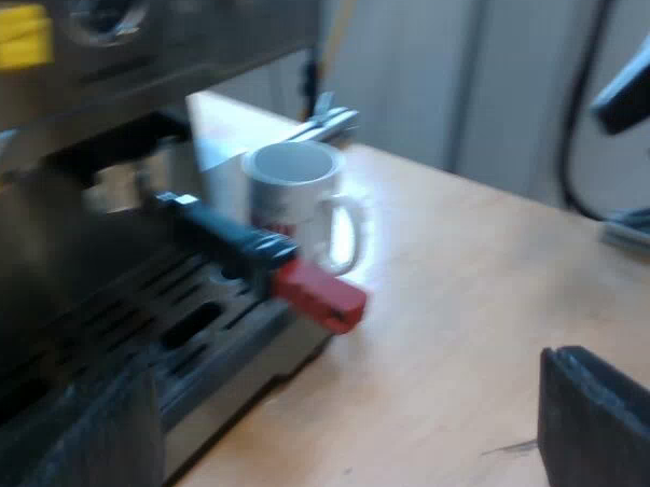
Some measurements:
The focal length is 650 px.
The image puts the spot at pixel <553, 98> at a depth of 120.7 cm.
The image puts the white mug at <296, 199> at a depth of 53.0 cm.
The image puts the drip tray at <182, 339> at a depth of 43.6 cm.
The image puts the round dial at <107, 10> at a depth of 27.0 cm.
The image puts the yellow label at <15, 36> at a depth of 24.2 cm.
The image puts the spot at pixel <198, 244> at a depth of 35.9 cm.
The estimated depth of the spot at pixel <536, 66> from the camera is 120.1 cm.
The spot at pixel <351, 403> is at a depth of 45.7 cm.
